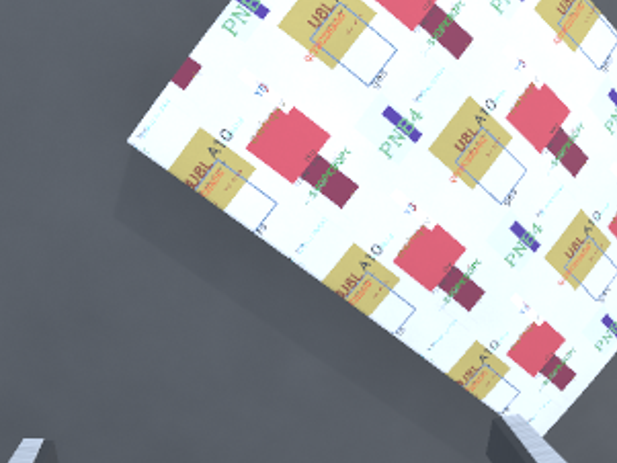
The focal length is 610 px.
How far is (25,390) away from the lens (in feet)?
0.68

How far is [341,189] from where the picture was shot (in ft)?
0.60

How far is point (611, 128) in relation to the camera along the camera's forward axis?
0.19 meters

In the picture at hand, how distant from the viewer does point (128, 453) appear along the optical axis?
0.22 metres

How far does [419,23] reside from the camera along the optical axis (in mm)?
174

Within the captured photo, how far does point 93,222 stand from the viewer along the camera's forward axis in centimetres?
19.5
